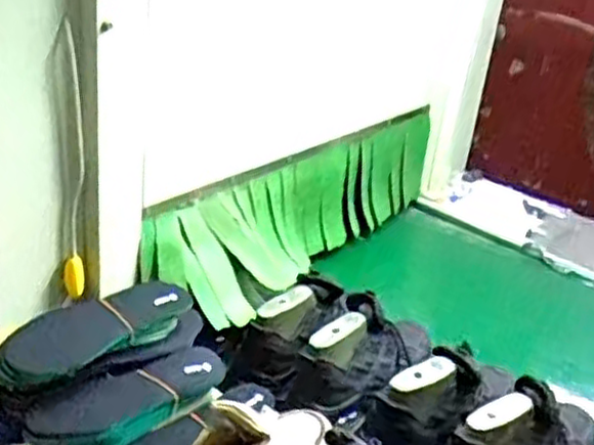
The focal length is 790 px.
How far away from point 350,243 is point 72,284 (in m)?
0.713

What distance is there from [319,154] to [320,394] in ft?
1.552

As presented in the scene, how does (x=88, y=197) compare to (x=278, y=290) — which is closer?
(x=88, y=197)

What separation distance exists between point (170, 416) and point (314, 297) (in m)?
0.300

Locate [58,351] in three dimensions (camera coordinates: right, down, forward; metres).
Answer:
(-0.297, 0.161, 0.981)

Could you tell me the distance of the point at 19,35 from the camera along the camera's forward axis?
2.884 ft

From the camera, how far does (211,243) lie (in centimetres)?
121.7

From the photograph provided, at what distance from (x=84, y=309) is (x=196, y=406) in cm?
19.7

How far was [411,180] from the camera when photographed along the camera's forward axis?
1.741 m

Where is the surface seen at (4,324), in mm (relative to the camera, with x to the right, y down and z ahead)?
(-374, 131, 1003)

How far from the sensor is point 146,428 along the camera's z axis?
97.9 centimetres

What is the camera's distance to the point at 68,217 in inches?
39.80

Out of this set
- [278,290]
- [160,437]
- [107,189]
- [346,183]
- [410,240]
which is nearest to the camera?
[160,437]

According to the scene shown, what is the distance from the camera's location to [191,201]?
121.3 centimetres

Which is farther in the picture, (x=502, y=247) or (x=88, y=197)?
(x=502, y=247)

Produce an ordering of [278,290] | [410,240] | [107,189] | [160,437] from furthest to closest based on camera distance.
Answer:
[410,240], [278,290], [107,189], [160,437]

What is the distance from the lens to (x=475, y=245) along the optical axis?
5.508 ft

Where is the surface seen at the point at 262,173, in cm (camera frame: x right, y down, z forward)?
(-5.8, -8.2, 132.9)

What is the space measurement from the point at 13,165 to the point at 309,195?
24.01 inches

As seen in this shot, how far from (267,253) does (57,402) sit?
47.3 centimetres

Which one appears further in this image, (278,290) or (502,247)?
(502,247)

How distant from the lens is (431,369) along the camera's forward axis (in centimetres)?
103.3

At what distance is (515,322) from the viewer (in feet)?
5.733
